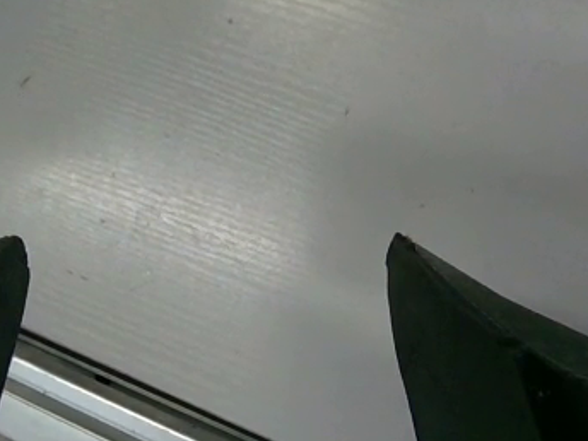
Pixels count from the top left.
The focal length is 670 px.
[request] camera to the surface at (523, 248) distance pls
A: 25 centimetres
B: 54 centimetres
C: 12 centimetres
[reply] A
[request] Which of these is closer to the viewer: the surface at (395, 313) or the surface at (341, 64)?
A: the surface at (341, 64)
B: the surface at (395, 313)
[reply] B
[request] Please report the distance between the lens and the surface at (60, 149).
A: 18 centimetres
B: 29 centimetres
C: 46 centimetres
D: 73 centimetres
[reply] B
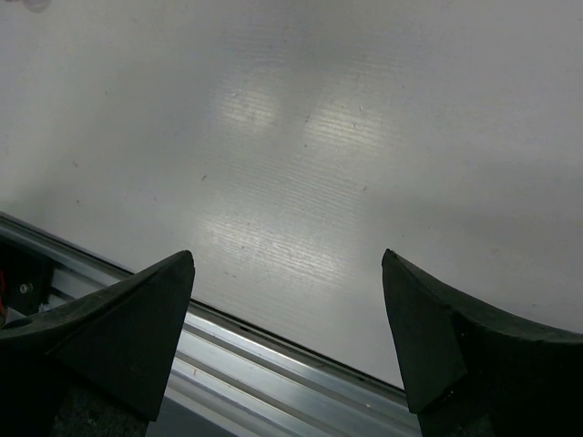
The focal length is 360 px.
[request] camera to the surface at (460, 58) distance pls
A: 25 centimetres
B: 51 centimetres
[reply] A
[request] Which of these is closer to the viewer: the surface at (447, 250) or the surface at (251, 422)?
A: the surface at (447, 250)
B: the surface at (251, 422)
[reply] A
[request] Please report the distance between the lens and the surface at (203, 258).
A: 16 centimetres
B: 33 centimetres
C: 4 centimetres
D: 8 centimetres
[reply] B
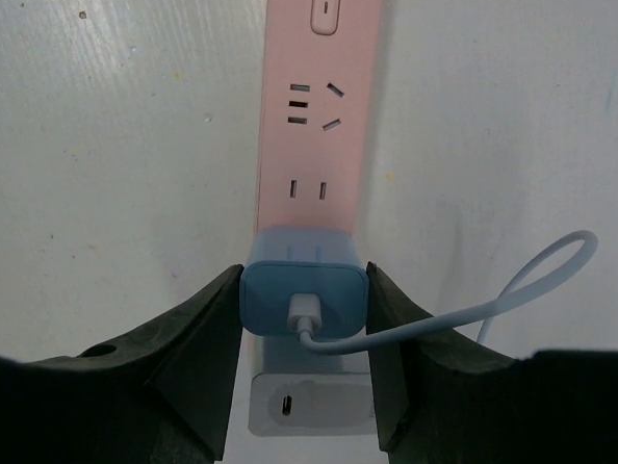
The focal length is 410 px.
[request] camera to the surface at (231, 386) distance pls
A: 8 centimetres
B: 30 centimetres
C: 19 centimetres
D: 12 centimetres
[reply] D
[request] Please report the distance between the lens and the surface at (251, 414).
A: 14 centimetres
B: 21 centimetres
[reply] A
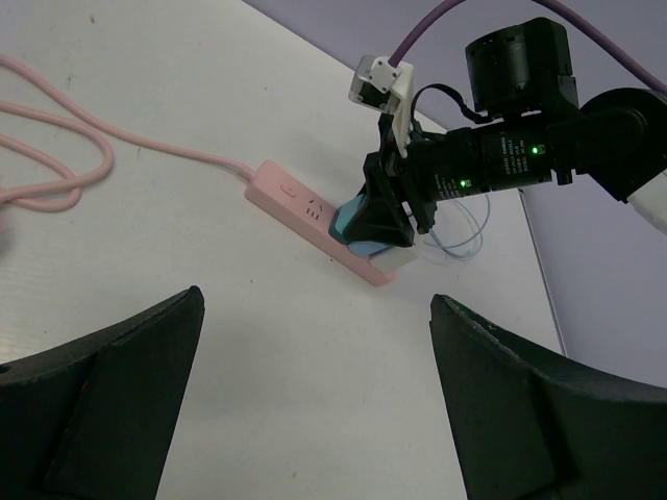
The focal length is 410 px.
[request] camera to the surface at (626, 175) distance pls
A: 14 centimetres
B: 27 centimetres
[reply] B
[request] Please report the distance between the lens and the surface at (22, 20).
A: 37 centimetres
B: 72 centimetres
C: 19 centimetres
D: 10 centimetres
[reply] A
